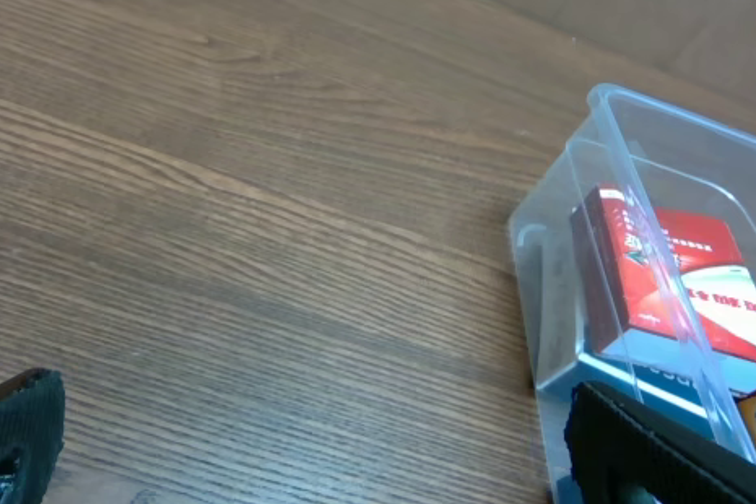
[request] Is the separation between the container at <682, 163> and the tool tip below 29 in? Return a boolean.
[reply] true
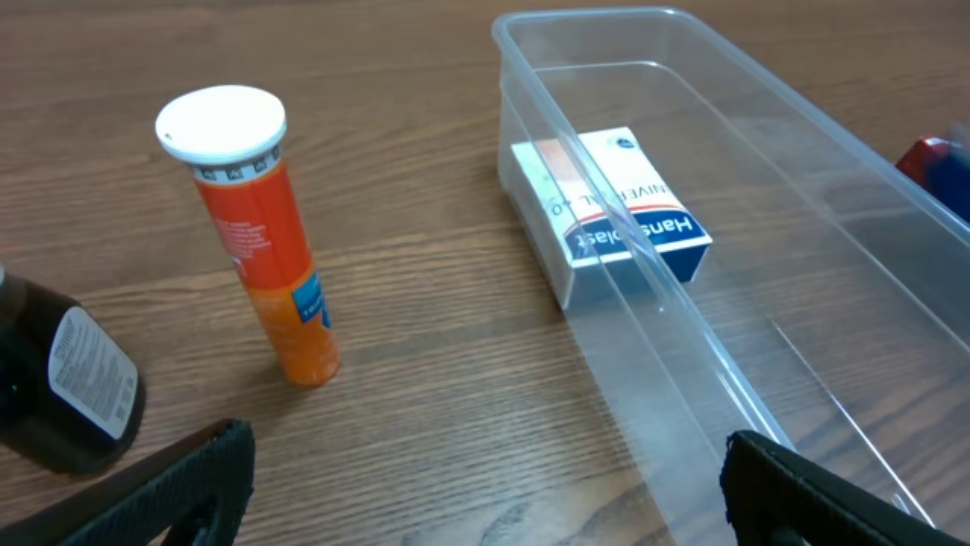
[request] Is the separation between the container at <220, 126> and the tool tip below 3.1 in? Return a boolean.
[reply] false
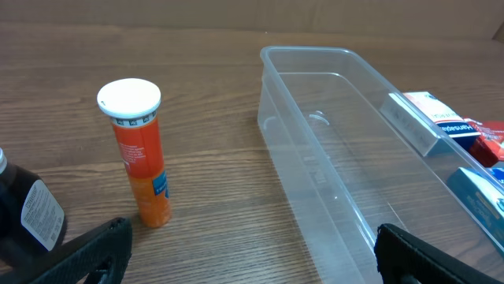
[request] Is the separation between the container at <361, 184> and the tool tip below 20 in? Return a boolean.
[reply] true
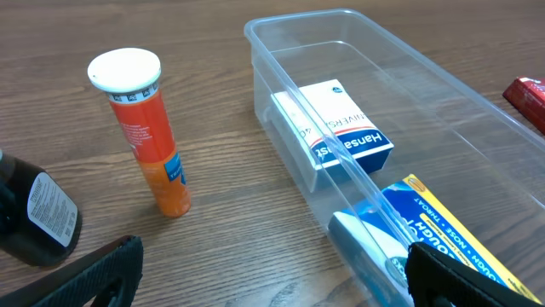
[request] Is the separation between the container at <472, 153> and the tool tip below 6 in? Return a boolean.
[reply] false
